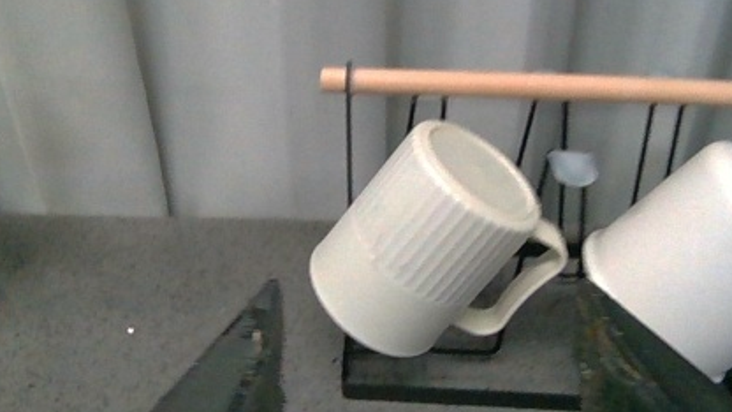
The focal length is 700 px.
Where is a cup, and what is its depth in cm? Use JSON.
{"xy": [449, 210], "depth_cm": 30.7}
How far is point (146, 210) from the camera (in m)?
0.546
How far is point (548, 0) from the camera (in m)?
0.455
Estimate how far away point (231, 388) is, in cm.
7.6
